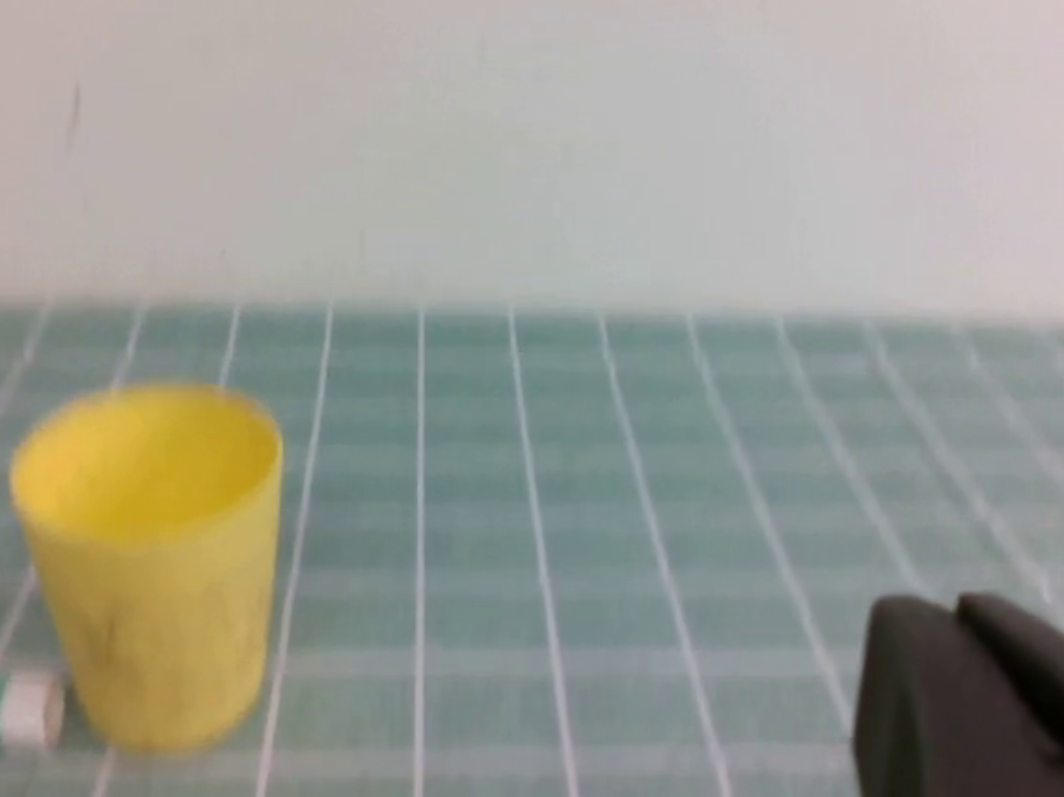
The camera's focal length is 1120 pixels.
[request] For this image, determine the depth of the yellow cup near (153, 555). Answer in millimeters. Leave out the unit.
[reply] 322
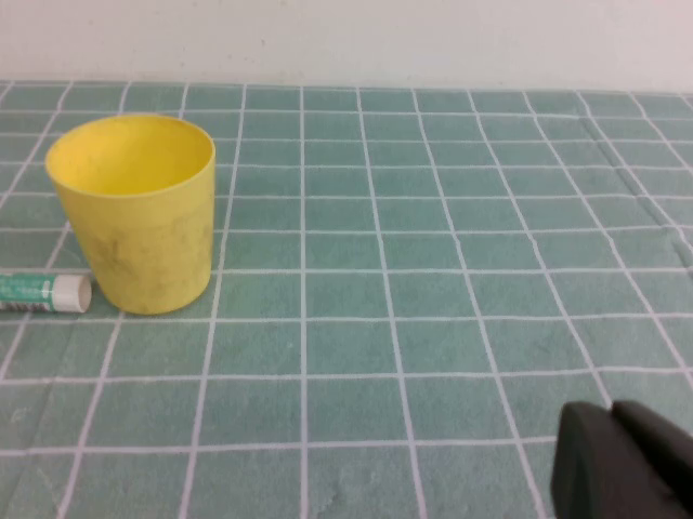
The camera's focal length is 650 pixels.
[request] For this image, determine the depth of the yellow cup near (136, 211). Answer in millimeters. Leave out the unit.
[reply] 302
